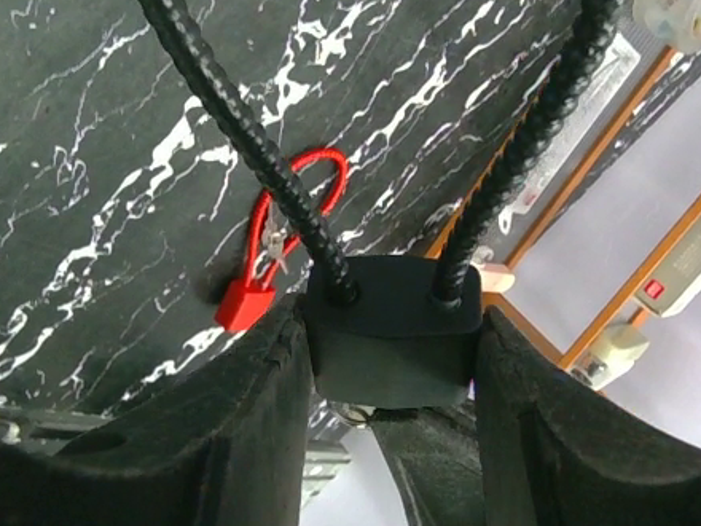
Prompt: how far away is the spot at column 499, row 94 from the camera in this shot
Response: Approximately 51.4 cm.

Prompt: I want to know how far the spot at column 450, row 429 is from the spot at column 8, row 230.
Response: Approximately 24.8 cm.

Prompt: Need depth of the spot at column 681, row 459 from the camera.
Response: Approximately 3.8 cm.

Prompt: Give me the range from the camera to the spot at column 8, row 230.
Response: Approximately 32.5 cm.

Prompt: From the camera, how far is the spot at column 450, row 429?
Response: Approximately 16.1 cm.

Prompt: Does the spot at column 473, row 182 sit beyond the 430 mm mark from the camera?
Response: Yes.

